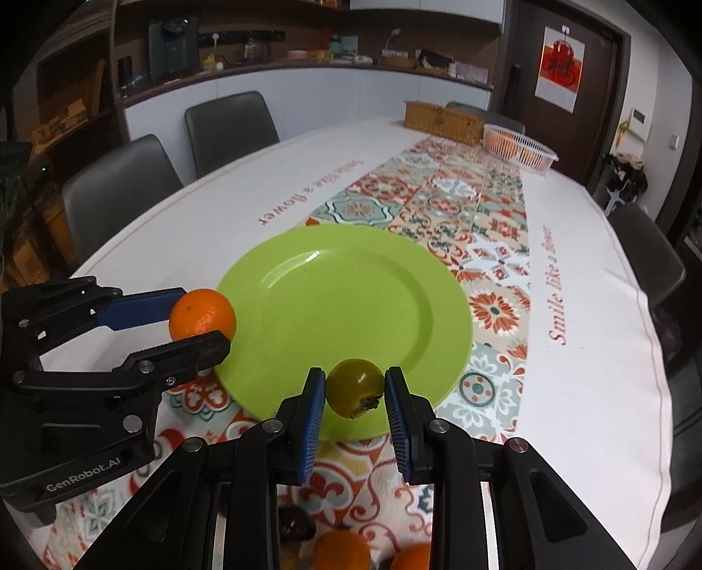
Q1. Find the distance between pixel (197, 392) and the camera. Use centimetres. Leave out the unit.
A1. 17.5

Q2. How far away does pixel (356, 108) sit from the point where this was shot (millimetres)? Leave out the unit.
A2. 1551

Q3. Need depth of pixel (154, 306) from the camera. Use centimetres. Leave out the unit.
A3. 12.1

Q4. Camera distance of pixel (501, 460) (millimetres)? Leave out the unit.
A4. 67

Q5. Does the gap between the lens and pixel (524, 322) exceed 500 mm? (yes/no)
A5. No.

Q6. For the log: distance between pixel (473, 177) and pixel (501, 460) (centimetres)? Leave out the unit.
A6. 56.4

